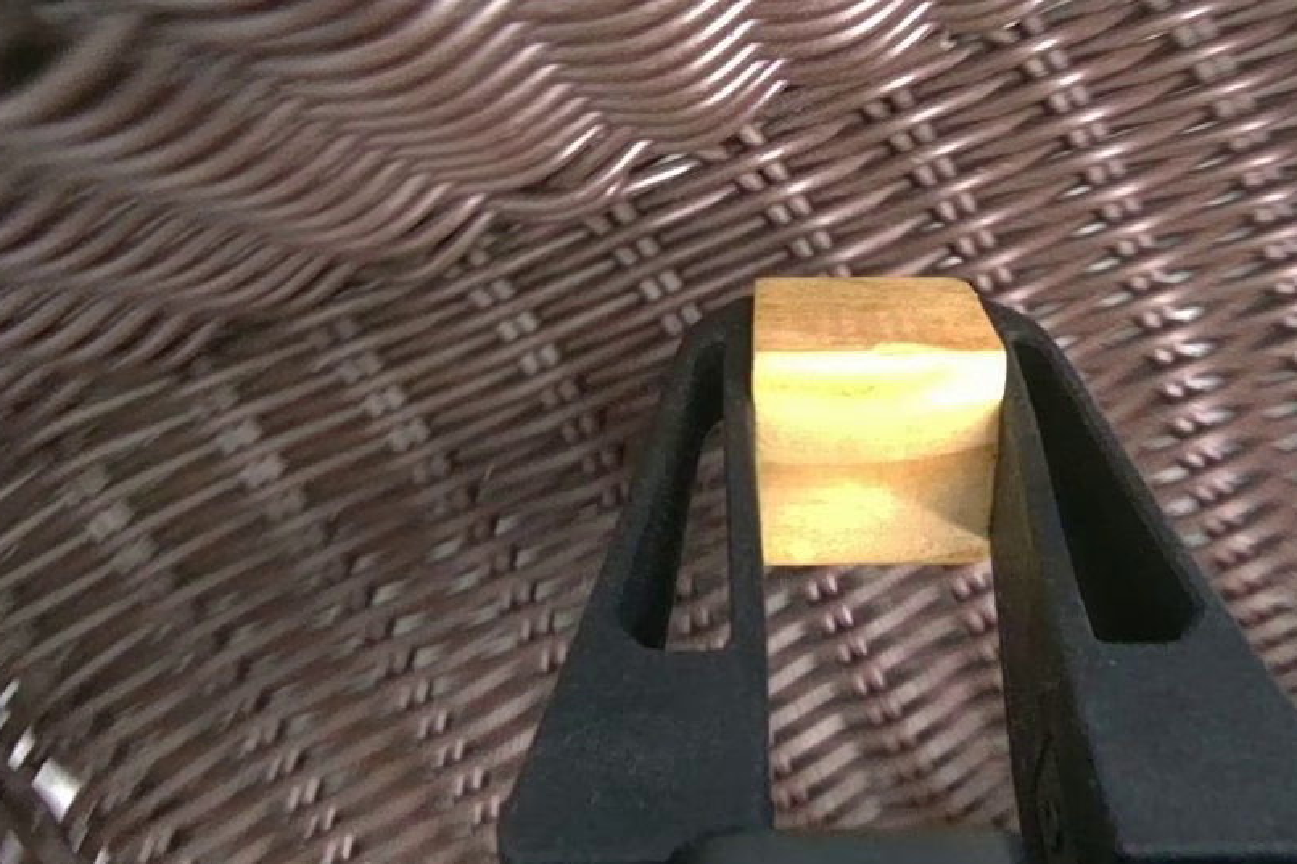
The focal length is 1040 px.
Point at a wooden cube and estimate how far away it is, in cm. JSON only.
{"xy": [881, 354], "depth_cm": 10.3}
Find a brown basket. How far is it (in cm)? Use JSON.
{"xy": [301, 100], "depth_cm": 9.9}
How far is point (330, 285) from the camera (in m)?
0.146
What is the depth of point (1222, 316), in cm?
15.8
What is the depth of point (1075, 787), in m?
0.073
